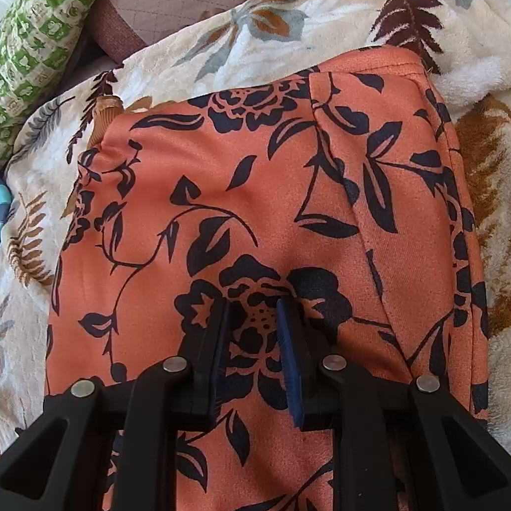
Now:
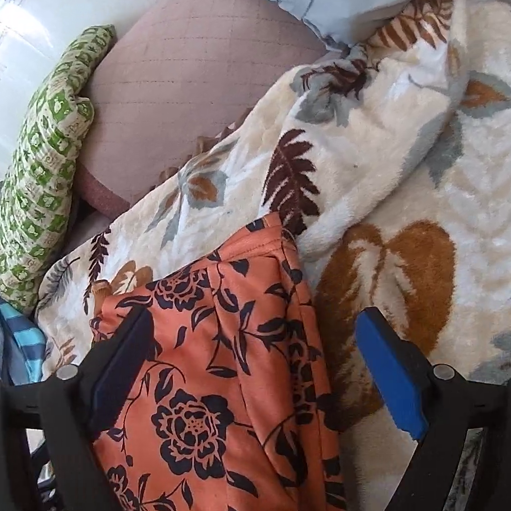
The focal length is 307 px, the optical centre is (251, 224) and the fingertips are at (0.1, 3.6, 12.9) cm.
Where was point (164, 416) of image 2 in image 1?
[205, 299]
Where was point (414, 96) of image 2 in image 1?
out of view
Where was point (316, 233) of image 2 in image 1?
[460, 81]
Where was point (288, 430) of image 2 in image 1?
[446, 334]
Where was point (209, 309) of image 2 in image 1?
[306, 122]
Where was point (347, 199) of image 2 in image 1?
[497, 60]
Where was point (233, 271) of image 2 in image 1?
[359, 84]
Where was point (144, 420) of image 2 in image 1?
[158, 303]
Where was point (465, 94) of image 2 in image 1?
out of view
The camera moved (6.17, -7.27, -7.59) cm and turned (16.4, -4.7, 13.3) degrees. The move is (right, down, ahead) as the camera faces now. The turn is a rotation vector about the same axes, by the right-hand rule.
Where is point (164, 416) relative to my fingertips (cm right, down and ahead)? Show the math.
In image 1: (205, 299)
Lens distortion: too large to triangulate
Depth by eye ≈ 18.7 cm
Right of the camera ≈ -6.4 cm
Down from the camera ≈ 14.1 cm
Offset = (right, down, depth) − fingertips = (-6.4, 14.1, 18.7) − (0.1, 3.6, 12.9) = (-6.5, 10.5, 5.8) cm
Between the fingers? no
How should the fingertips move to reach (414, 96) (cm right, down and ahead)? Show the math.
In image 1: out of view, so can't triangulate
Depth by eye ≈ 21.2 cm
Right of the camera ≈ 13.5 cm
Down from the camera ≈ -10.6 cm
Offset = (right, down, depth) − fingertips = (13.5, -10.6, 21.2) − (0.1, 3.6, 12.9) = (13.4, -14.2, 8.3) cm
Between the fingers? no
